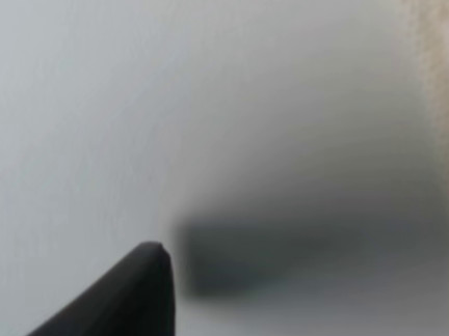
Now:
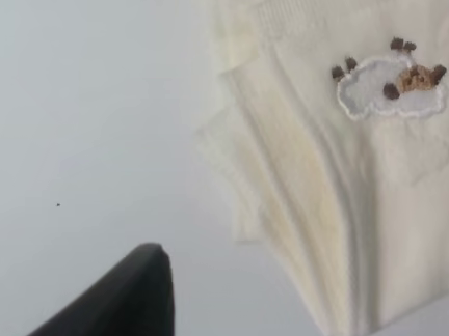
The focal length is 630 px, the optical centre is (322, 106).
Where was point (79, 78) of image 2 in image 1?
out of view
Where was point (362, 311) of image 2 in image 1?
out of view
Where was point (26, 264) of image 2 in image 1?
out of view
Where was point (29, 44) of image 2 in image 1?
out of view
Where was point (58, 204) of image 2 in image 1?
out of view
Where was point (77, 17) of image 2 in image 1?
out of view
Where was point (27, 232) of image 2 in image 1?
out of view
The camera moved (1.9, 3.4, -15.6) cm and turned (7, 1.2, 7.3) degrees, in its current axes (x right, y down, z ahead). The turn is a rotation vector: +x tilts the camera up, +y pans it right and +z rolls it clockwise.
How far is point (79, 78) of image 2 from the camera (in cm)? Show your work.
Same point in image 1: out of view, so can't triangulate
Depth by eye: about 25.8 cm
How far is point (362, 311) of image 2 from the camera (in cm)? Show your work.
Same point in image 1: out of view, so can't triangulate
Depth by eye: about 27.9 cm
